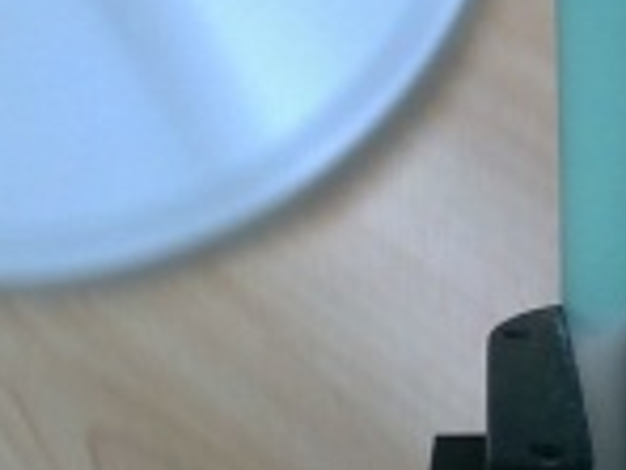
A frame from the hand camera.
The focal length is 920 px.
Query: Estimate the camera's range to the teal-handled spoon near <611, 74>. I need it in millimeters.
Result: 82 mm
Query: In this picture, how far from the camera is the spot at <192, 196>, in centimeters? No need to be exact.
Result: 22 cm
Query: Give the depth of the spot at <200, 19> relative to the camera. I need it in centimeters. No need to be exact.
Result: 23 cm
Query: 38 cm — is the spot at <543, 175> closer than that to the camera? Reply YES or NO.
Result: YES
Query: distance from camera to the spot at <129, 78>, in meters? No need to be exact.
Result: 0.23 m
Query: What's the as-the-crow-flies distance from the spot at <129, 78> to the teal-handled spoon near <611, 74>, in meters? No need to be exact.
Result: 0.17 m
